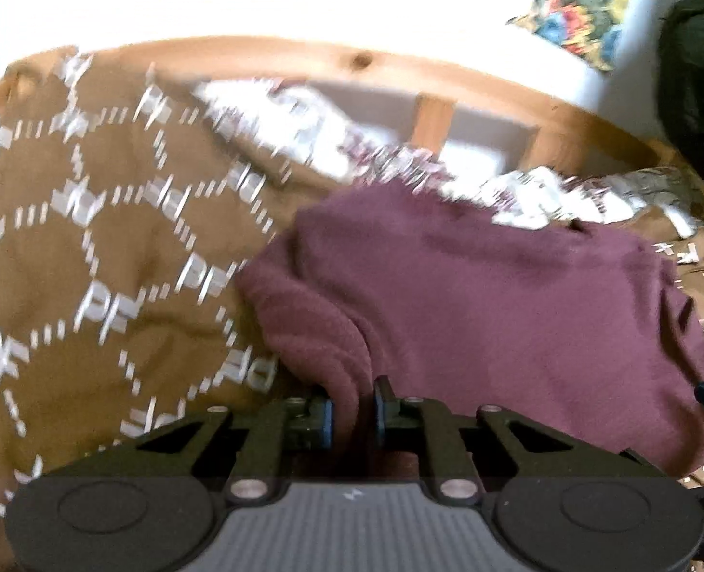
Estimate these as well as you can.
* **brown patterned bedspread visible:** yes
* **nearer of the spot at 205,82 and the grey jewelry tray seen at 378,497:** not in the image
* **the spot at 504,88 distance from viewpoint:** 40 cm
